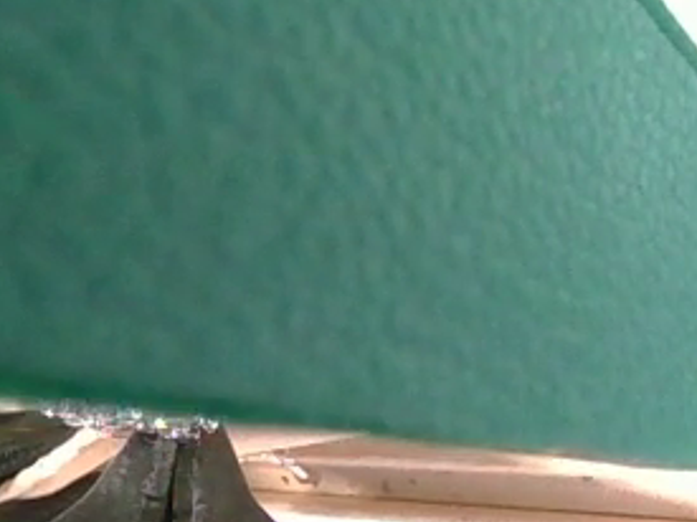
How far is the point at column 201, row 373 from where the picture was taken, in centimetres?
3.5 cm
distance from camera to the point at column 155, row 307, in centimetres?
3.3 cm
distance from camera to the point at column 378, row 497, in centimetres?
16.0 cm
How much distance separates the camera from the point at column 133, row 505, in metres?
0.101 m
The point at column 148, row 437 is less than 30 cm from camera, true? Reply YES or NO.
YES
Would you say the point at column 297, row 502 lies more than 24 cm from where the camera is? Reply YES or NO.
NO
